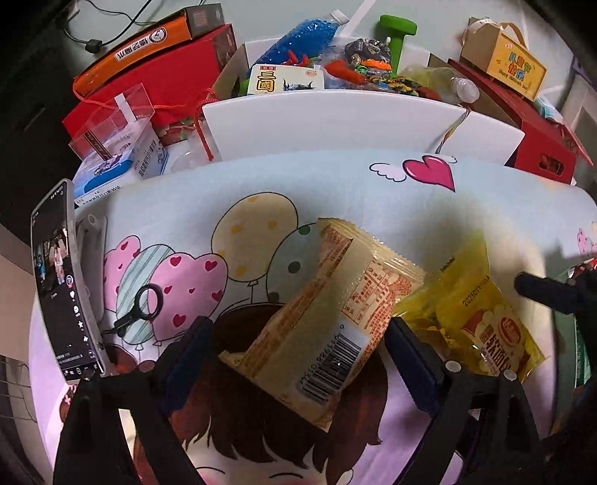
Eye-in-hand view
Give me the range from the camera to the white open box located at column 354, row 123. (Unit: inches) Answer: It's about 7.5 in away.
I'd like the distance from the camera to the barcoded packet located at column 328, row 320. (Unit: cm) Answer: I'd say 9.0 cm.
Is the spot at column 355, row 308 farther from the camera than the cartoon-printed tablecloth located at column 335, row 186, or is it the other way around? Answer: I think the cartoon-printed tablecloth located at column 335, row 186.
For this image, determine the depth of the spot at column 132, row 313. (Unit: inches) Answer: The spot at column 132, row 313 sits about 5.1 in away.
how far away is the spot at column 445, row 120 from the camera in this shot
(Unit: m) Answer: The camera is 0.175 m from the spot at column 445, row 120.
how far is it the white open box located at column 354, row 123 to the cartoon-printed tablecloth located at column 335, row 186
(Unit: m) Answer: It comes to 0.087 m.
